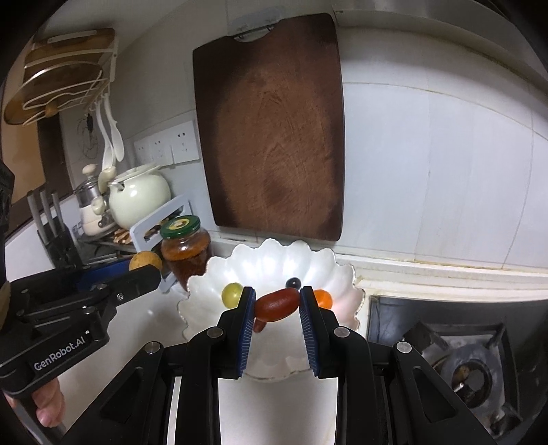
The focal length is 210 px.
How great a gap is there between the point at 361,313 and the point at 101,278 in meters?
0.36

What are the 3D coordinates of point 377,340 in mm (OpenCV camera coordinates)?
(155, 162, 271)

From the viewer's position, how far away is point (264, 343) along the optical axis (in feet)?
0.96

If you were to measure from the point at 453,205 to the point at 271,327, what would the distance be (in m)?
0.38

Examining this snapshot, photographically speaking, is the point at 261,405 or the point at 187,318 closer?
the point at 261,405

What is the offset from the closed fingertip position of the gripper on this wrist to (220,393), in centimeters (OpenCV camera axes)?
(-8.0, 18.3, 9.6)

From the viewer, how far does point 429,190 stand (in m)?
0.28

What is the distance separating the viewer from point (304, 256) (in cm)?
41.0

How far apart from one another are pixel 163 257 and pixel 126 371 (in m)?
0.40

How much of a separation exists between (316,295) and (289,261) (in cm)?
11.5

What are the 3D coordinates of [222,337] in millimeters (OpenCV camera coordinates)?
(-21, 40, 74)

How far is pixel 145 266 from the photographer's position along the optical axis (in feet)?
0.41

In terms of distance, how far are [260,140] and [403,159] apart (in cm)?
23.5

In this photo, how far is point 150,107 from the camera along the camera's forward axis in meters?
0.39

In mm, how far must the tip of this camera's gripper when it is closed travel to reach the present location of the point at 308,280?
278

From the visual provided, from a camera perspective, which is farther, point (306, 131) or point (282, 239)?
point (282, 239)

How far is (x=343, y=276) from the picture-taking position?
342 mm

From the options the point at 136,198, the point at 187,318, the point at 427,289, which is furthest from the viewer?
the point at 136,198

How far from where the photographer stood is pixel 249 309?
0.325 ft

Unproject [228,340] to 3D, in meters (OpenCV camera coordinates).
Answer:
(-0.020, 0.042, 0.076)

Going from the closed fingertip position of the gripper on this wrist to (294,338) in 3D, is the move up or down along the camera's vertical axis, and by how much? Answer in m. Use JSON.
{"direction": "down", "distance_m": 0.122}

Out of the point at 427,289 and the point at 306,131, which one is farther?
the point at 427,289

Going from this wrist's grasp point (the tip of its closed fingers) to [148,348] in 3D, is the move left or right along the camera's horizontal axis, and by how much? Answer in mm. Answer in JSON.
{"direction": "left", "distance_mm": 51}

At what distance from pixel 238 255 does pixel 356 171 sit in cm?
27.0

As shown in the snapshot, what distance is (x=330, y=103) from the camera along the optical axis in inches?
10.01

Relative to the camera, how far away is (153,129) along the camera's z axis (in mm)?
420

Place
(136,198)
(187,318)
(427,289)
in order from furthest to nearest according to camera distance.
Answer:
(136,198)
(427,289)
(187,318)
